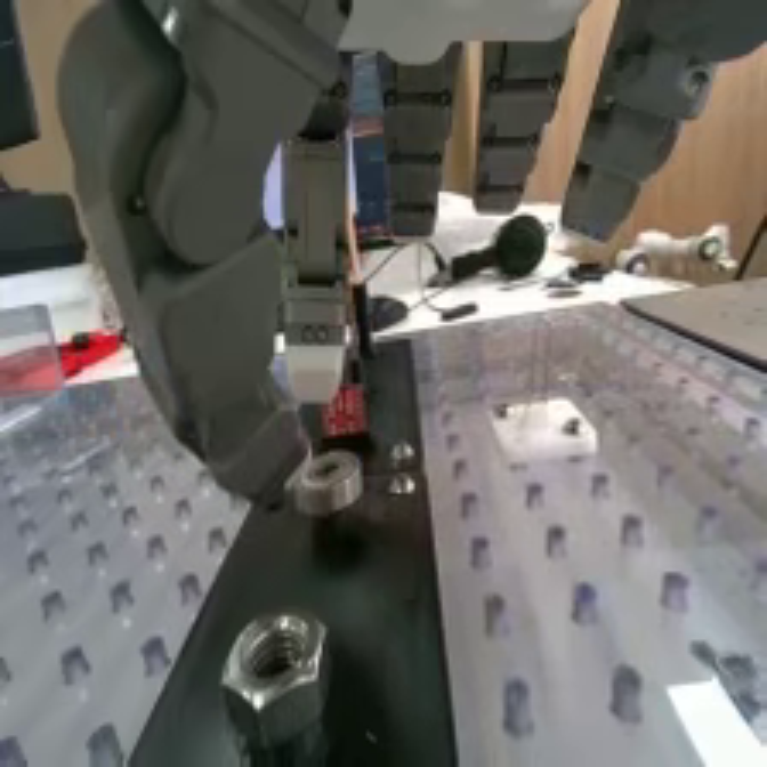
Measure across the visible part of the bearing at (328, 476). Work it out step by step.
Real size ≈ 2.0 cm
Opposite edges: (328, 453), (328, 515)
Apparent size = 515 - 453 = 62 px
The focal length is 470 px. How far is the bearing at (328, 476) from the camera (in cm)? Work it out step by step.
Distance = focal length * real size / apparent size = 470 * 2.0 / 62 = 15.2 cm
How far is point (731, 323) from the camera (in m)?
0.316
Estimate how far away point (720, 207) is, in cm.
251.5
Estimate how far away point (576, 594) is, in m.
0.127
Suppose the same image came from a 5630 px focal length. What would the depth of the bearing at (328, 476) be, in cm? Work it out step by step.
Distance = focal length * real size / apparent size = 5630 * 2.0 / 62 = 181.6 cm
